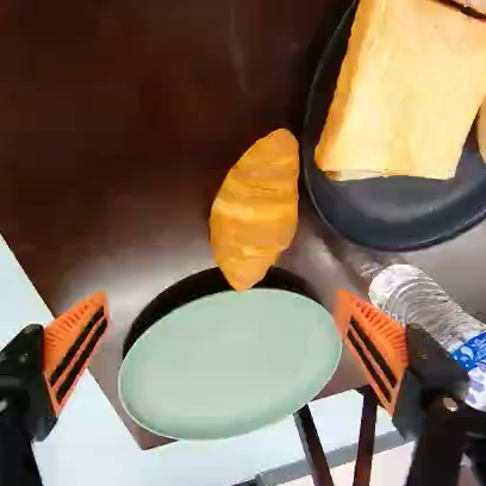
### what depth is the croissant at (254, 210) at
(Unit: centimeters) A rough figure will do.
Approximately 21 cm.

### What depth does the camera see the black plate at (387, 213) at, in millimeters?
Approximately 271 mm.

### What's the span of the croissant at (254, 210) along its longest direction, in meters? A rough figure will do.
Approximately 0.12 m.

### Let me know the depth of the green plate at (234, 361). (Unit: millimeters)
Approximately 334 mm.

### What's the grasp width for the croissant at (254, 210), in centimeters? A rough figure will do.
Approximately 6 cm.

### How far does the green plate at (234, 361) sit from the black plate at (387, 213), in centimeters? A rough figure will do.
Approximately 23 cm.

